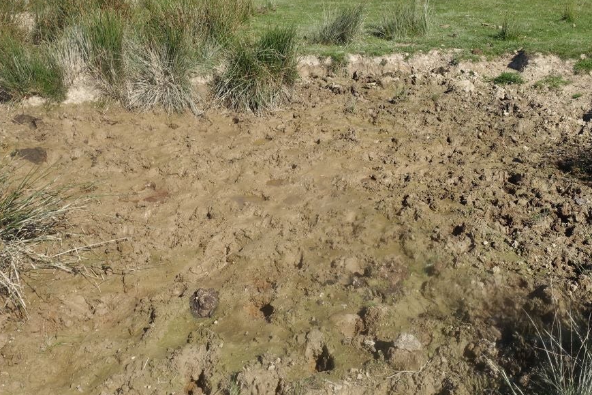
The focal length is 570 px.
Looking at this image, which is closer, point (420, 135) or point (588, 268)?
point (588, 268)

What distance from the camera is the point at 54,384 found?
2.98m

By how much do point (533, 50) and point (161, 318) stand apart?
5.00m

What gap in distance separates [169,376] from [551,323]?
200 cm

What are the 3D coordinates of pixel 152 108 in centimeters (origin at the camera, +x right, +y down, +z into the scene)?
(-143, -90, 586)

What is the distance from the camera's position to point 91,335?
3273 millimetres

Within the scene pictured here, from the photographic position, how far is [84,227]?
4.06 m

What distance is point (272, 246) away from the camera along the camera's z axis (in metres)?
3.84

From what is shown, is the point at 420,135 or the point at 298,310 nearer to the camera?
the point at 298,310

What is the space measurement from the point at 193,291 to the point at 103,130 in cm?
259

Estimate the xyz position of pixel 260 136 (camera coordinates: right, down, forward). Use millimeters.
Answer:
(-324, -578, 5368)

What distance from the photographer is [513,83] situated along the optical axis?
18.9ft

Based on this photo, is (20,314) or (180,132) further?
(180,132)

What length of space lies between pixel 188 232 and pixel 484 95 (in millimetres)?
3355

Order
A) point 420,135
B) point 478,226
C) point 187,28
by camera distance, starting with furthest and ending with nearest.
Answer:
point 187,28 > point 420,135 > point 478,226

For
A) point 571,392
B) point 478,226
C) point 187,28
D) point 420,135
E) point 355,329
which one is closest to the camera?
point 571,392

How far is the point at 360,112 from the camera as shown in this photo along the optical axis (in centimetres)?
561

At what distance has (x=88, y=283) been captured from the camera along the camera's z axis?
364 cm

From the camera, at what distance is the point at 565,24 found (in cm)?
713

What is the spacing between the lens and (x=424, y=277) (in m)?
3.42

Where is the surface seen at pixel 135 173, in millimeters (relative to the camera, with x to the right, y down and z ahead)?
(-1302, -201, 4805)

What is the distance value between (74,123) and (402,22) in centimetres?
404

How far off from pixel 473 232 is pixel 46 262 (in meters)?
2.68
